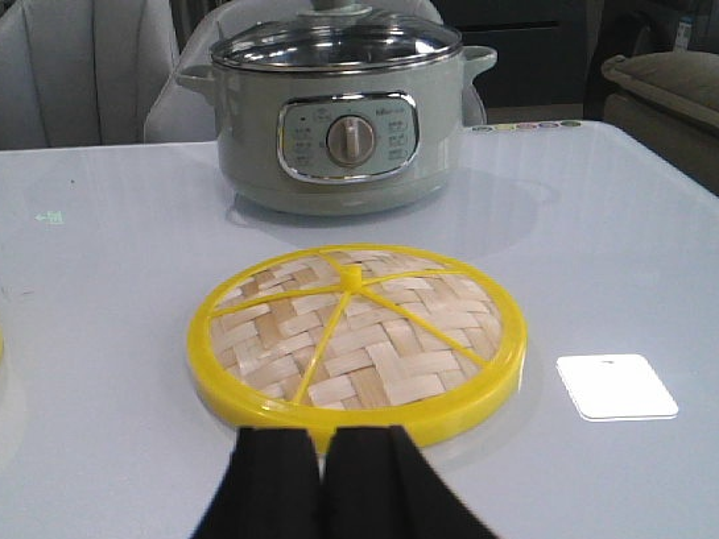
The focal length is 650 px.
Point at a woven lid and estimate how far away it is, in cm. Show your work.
Location: (356, 335)
Opposite edges: (187, 355), (526, 338)
Size in the image = sqrt((526 - 187)^2 + (355 - 338)^2) = 339 px
Actual size: about 21.0 cm
Depth = focal length * actual size / size in the image = 650 * 21.0 / 339 = 40.3 cm
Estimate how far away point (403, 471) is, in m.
0.096
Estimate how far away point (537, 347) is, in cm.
42.4
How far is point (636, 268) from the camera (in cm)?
50.8
